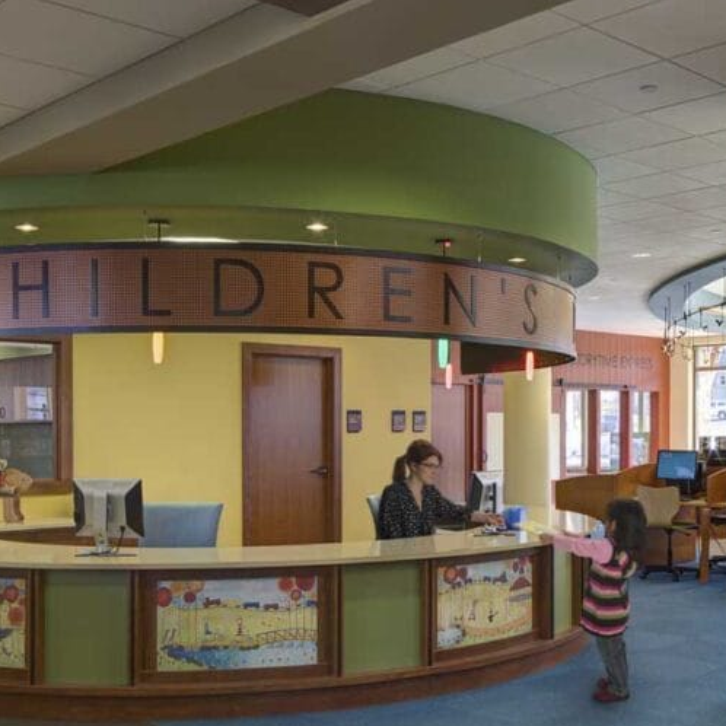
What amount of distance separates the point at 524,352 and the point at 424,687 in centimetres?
290

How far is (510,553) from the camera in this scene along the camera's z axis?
21.8 ft

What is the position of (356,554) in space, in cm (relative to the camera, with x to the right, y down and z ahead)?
(-4, 110, 626)

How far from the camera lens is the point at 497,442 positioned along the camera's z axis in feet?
53.7

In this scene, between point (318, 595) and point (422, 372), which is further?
point (422, 372)

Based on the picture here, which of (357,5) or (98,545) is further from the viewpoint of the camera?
(98,545)

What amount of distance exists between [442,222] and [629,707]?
294 cm

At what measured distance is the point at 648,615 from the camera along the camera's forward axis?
870 cm

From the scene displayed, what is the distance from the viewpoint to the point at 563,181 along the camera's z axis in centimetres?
700

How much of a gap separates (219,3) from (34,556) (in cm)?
350

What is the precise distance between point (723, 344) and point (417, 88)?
1697 cm

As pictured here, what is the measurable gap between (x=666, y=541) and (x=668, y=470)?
113 cm

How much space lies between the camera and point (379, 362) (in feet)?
37.8

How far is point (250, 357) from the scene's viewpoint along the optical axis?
410 inches

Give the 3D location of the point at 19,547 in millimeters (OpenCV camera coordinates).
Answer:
(-2058, 1109, 6690)

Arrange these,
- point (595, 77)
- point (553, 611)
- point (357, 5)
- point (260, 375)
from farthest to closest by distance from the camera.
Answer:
point (260, 375) > point (553, 611) > point (595, 77) > point (357, 5)

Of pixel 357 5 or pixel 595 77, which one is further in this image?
pixel 595 77

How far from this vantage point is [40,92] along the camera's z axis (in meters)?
5.42

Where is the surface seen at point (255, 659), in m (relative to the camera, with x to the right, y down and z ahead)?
(-0.59, 1.64, 6.07)

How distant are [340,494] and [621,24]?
6979 mm

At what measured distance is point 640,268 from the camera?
12.2 meters

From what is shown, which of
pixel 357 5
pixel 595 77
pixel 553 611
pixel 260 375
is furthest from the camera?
pixel 260 375

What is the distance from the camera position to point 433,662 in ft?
20.6
